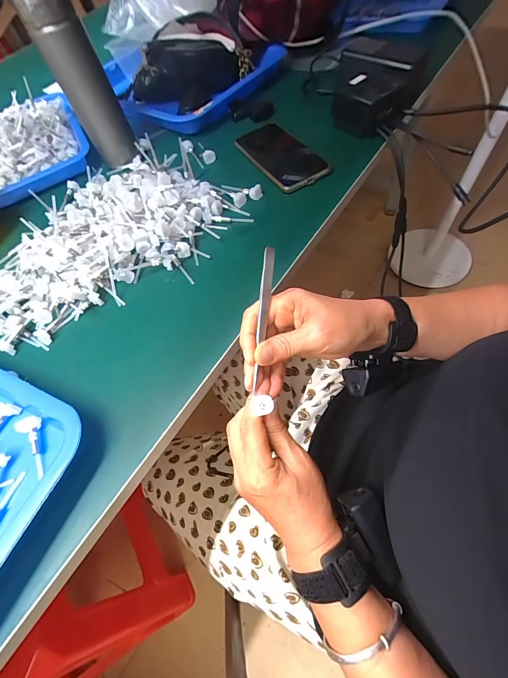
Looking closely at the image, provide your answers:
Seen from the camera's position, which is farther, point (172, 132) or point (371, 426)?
point (172, 132)

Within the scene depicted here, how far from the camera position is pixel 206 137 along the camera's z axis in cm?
49.9

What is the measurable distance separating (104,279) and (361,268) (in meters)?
1.025

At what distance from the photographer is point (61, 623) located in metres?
0.488

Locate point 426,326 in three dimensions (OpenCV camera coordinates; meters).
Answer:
(0.173, -0.012, 0.304)

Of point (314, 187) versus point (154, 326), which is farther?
point (314, 187)

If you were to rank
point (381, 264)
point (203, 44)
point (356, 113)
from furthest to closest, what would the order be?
point (381, 264) → point (203, 44) → point (356, 113)

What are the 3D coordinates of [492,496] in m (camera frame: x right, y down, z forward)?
(0.156, 0.103, 0.198)

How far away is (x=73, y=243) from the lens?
1.230 feet

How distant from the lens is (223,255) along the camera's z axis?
1.234 feet

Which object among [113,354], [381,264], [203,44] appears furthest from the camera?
[381,264]

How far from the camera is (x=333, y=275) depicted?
3.691 feet

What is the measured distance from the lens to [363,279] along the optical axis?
1.182m

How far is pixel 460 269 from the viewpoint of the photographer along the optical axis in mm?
1114

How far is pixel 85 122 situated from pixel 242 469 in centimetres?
54.1

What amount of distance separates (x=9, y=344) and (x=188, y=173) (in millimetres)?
320

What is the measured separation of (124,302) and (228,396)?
12.14 inches

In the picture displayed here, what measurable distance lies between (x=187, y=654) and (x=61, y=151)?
1.194 meters

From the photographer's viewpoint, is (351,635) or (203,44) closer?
(351,635)

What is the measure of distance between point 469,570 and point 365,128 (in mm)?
502

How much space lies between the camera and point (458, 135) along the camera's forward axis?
2.696 feet

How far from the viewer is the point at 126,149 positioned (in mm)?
496

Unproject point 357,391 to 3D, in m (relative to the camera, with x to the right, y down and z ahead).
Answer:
(0.108, 0.055, 0.315)
